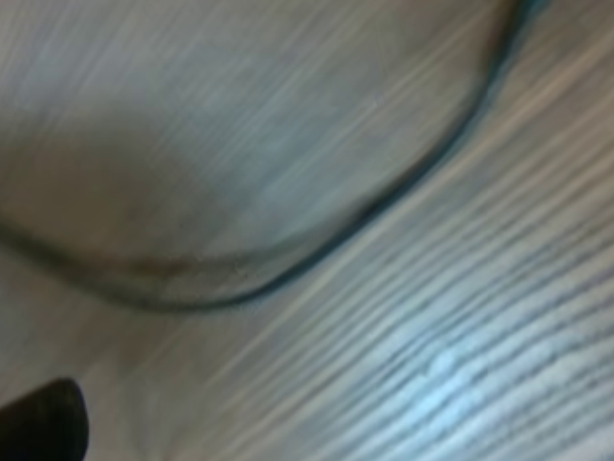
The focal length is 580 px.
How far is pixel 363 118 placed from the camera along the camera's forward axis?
162 millimetres

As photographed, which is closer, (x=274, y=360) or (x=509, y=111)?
(x=509, y=111)

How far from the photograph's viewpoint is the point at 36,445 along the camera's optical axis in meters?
0.086

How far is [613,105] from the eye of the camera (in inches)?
5.46

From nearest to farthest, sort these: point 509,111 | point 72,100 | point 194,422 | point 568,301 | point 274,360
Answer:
point 509,111, point 568,301, point 72,100, point 274,360, point 194,422

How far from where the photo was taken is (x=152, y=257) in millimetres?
211

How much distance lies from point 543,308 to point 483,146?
5.6 cm

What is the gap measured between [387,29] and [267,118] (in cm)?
4.4

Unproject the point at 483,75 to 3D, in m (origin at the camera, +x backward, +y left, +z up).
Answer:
(-0.146, -0.046, 0.041)

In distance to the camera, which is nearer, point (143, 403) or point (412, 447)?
point (412, 447)

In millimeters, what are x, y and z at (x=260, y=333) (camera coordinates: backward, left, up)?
(-213, 16, -37)

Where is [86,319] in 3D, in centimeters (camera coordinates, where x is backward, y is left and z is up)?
(-23.8, 8.5, -3.4)

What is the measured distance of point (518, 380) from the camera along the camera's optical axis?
18.9cm

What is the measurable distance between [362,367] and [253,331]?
1.62 inches

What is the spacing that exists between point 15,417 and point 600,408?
0.173m

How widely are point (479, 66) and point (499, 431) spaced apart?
0.129 m

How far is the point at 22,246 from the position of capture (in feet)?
0.751

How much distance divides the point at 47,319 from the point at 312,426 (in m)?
0.114

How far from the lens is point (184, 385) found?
0.786 ft

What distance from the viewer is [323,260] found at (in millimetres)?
190

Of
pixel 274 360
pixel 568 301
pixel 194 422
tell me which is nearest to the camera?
pixel 568 301

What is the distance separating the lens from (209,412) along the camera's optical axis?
9.56 inches

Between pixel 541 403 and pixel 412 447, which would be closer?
pixel 541 403
